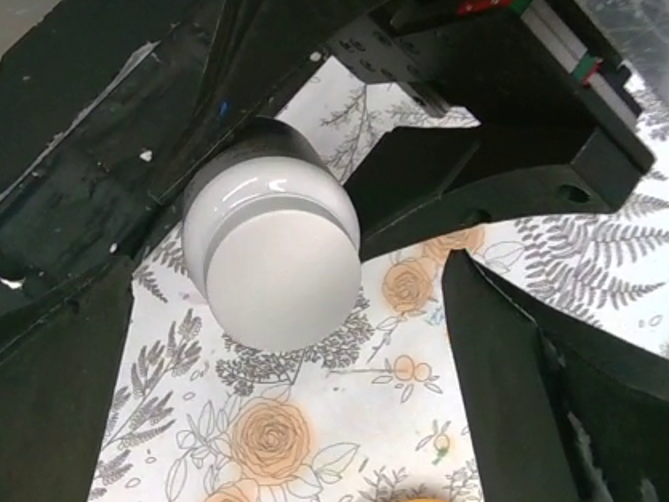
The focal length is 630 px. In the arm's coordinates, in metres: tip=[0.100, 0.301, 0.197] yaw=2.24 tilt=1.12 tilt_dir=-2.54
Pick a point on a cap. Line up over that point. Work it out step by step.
Cap: pixel (269, 256)
Going straight down, the gripper lands at: (285, 273)
Offset right in the picture ≈ -0.004 m
Offset up in the picture ≈ 0.005 m
Picture right, in the arm's axes = (cos(yaw), sin(yaw)) = (cos(2.24), sin(2.24)) = (-0.620, 0.784)
Picture up, in the arm's axes = (-sin(yaw), cos(yaw)) = (-0.784, -0.620)
Move = offset right × picture right + offset up × picture up = -0.004 × (-0.620, 0.784) + 0.005 × (-0.784, -0.620) = (-0.001, -0.006) m
New position = tip + move = (0.100, 0.301) + (-0.001, -0.006) = (0.099, 0.295) m
Length of the move = √((-0.001)² + (-0.006)²) = 0.006 m
Lined up before the move (within 0.02 m)? 0.006 < 0.02, so yes
